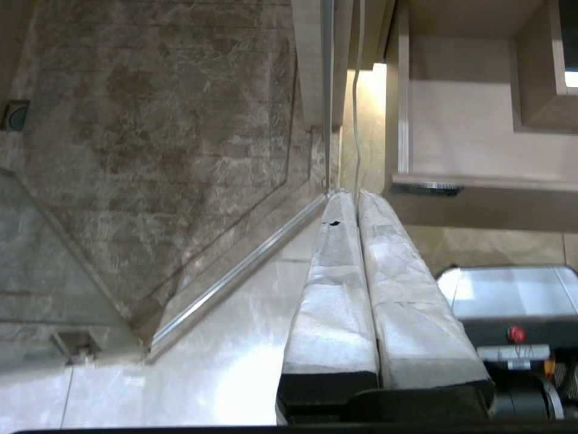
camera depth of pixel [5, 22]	43.7 inches
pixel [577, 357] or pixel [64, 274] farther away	pixel [64, 274]
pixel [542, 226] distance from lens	26.4 inches
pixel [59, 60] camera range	44.3 inches
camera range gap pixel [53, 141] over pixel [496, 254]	5.8 inches
